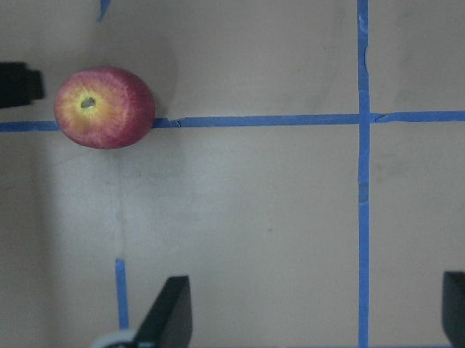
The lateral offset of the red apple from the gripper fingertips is 6.2 inches to the left.
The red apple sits 13.3 inches from the camera.
